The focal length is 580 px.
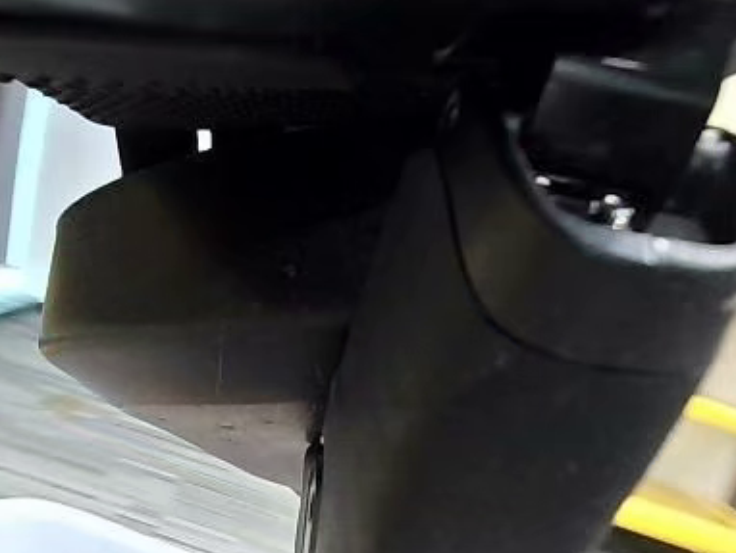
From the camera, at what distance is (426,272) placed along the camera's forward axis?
0.069m

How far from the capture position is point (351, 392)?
0.083 metres

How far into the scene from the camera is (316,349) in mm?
88

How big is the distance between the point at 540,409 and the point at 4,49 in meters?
0.068

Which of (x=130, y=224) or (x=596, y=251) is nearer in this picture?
(x=596, y=251)

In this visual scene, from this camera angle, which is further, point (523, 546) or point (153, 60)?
point (523, 546)

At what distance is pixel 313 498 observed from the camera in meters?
0.097

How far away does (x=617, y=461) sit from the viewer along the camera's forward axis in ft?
0.234

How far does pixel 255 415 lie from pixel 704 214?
70mm

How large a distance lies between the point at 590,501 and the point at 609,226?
3.4 centimetres

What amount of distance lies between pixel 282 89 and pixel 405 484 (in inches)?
1.99

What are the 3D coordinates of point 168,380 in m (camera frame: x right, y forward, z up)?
(-0.034, 0.095, -0.018)

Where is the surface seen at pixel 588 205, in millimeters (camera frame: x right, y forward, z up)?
(23, 65, 7)

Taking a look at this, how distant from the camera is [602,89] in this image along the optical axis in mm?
59

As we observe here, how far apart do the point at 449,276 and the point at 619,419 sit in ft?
0.079

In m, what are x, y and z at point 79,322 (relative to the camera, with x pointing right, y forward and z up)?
(-0.051, 0.096, -0.009)

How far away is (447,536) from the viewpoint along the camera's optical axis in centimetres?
7.8

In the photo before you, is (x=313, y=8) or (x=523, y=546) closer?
(x=313, y=8)

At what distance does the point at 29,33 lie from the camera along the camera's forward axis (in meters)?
0.052

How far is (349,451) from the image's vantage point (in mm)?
83

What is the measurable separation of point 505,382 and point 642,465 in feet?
0.071
